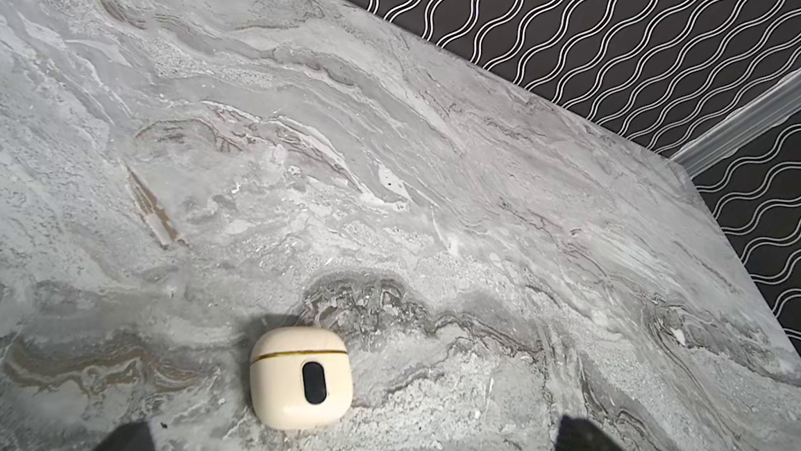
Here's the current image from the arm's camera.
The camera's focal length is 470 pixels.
Q: check: width of the cream charging case at (298, 356) < 3 in? True or false?
A: True
